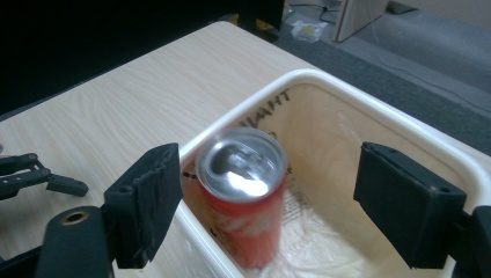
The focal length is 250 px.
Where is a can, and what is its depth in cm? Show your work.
Location: (241, 163)
Endpoints: (209, 206), (283, 189)
Apparent size = √((283 - 209)² + (206 - 189)²) = 76 px
Physical size ≈ 4.7 cm
Depth = focal length · physical size / apparent size = 250 · 4.7 / 76 = 15.5 cm
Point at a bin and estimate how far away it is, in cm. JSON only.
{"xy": [320, 115], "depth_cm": 22.8}
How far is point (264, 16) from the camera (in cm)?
150.0
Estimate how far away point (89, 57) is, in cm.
99.0
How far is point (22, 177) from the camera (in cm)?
26.3
